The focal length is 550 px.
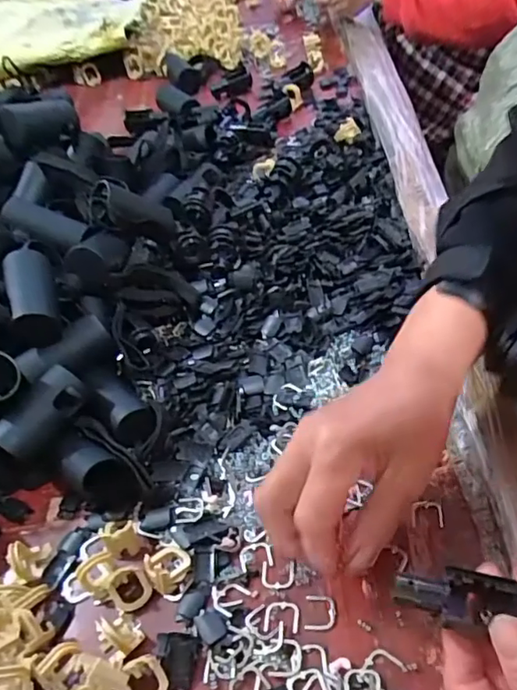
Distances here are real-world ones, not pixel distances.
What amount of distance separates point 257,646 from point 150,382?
0.674ft

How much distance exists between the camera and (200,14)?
871mm

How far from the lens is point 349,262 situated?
17.92 inches

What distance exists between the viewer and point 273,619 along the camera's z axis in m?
0.281

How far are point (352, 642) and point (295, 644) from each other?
3.0cm

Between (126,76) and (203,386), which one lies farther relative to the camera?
(126,76)

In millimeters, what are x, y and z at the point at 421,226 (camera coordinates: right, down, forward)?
(142, -97, 479)

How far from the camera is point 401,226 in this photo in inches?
18.92

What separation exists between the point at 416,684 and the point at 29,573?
23.7cm

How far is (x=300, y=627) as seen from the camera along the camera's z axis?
27.6 cm

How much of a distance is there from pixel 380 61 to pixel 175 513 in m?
0.582

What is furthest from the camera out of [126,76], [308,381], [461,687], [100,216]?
[126,76]

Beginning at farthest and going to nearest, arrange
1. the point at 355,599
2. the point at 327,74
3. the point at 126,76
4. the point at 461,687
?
the point at 126,76, the point at 327,74, the point at 355,599, the point at 461,687

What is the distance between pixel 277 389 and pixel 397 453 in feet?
0.481

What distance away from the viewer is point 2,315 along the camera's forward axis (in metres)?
0.358

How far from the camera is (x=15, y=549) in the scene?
32.7 centimetres

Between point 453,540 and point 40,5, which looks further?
point 40,5

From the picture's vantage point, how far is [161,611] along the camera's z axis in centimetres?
30.0

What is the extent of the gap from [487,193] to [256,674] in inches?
11.24

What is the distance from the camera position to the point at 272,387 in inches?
15.19

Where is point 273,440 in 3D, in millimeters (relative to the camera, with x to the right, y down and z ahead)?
(11, 66, 358)

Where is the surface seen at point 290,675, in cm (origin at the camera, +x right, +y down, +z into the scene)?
(1.6, 17.1, 25.8)

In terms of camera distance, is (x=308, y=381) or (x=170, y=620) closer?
(x=170, y=620)
